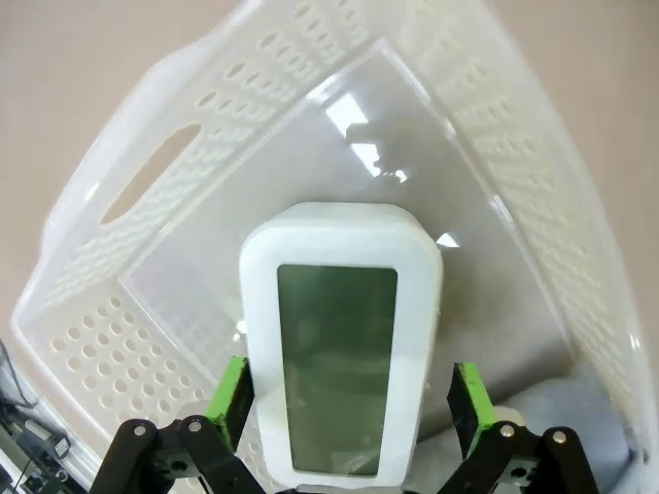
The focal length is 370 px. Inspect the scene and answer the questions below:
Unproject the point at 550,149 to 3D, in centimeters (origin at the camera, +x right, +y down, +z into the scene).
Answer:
(10.0, -4.7, 14.4)

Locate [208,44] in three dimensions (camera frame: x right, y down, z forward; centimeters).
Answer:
(-3.1, -5.3, 8.1)

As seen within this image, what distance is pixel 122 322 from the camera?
0.185 metres

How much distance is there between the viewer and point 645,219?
0.472ft

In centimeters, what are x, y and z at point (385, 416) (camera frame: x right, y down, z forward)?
(2.2, 6.6, 14.0)

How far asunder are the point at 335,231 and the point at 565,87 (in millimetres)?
126

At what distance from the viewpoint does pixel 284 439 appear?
0.138 m

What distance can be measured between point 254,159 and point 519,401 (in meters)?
0.180

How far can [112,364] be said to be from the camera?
0.165 metres

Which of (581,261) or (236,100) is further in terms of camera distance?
(581,261)

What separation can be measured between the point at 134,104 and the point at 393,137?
4.11 inches

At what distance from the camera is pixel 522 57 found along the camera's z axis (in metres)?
0.133

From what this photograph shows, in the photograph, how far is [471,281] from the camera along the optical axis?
0.551 feet

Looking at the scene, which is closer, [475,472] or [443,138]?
[475,472]

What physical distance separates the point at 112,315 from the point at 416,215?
0.169m

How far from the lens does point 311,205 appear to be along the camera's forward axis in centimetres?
16.1

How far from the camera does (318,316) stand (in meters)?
0.130

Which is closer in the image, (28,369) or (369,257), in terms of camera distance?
(369,257)

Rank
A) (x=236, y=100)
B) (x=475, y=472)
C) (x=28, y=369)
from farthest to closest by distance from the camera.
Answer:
(x=28, y=369) > (x=236, y=100) > (x=475, y=472)

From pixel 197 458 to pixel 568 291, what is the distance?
178mm

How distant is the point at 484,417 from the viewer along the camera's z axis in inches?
3.94

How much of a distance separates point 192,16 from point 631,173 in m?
0.230

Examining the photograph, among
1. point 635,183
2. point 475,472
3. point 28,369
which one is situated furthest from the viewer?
point 28,369
